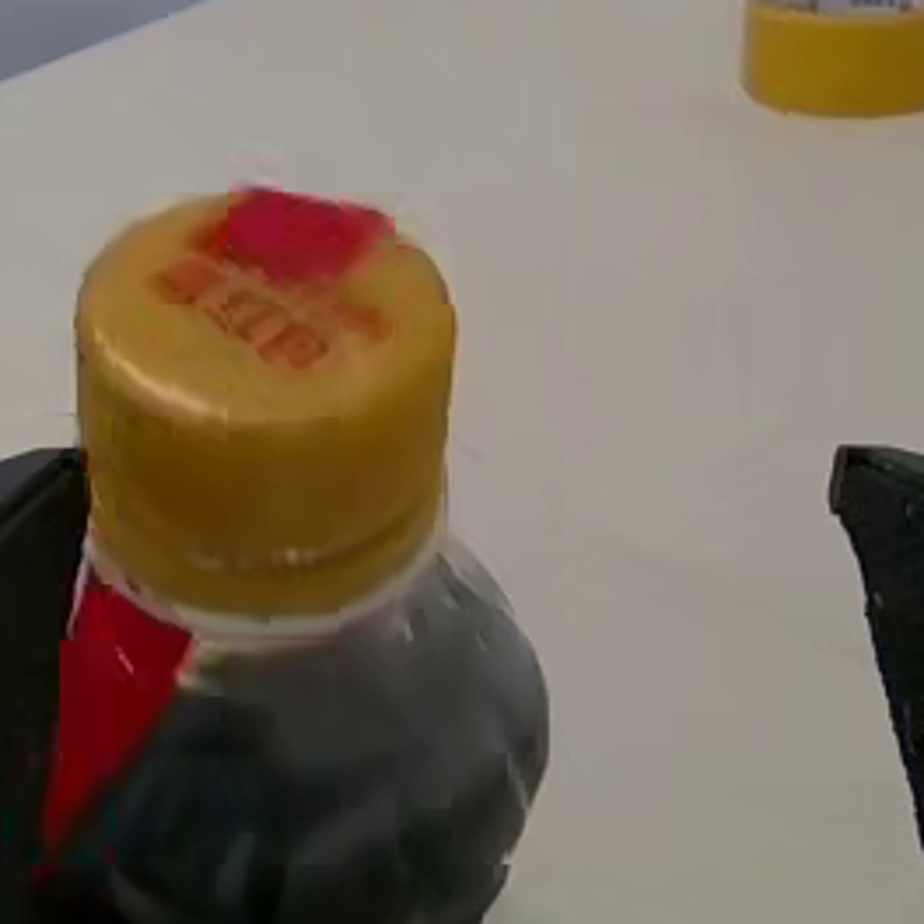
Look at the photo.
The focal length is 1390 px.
For someone looking through this camera's viewfinder, is the yellowish cap @ (264, 393) on their left or right?
=> Left.
If I flick the yellowish cap @ (264, 393) sideways toward whichever left-or-right border of the image is closest, does it go left or right?
=> Left.
